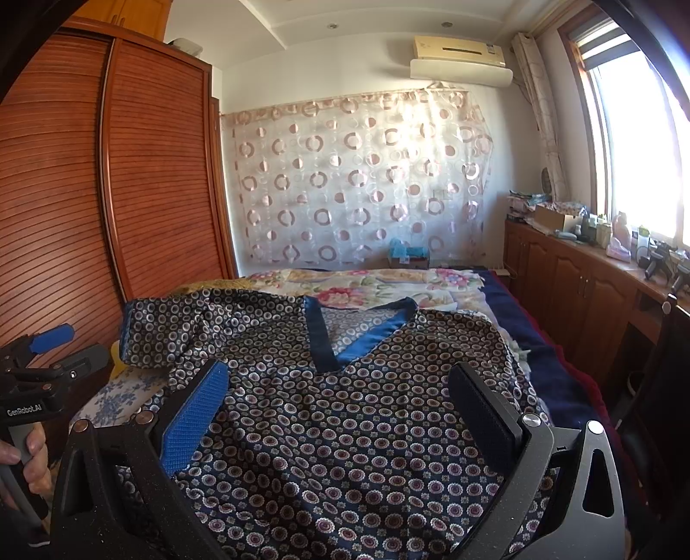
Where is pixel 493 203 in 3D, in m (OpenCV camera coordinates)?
(1.302, -0.690, 1.870)

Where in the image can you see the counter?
[573, 258]

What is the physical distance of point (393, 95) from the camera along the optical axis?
1.700m

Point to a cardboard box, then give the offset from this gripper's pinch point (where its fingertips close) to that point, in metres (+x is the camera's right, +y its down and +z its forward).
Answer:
(553, 217), offset (1.396, -0.477, 1.121)

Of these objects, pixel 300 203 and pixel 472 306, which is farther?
pixel 300 203

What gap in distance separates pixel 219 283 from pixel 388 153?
1.805 metres

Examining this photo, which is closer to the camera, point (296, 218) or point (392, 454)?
point (392, 454)

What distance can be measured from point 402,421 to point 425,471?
0.243ft

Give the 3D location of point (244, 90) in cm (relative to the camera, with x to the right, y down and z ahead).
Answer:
(-86.1, -179.6, 182.5)

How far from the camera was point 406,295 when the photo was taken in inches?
49.22

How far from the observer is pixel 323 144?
193.8cm

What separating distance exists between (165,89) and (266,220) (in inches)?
59.68

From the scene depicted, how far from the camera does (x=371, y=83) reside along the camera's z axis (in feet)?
5.545

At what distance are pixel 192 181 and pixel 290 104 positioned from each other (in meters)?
1.291

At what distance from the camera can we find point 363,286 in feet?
4.513

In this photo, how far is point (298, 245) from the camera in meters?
2.279

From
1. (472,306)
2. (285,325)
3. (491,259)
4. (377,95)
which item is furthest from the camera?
(491,259)

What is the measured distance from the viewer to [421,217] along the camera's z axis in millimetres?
2036

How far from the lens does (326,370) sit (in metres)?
0.377
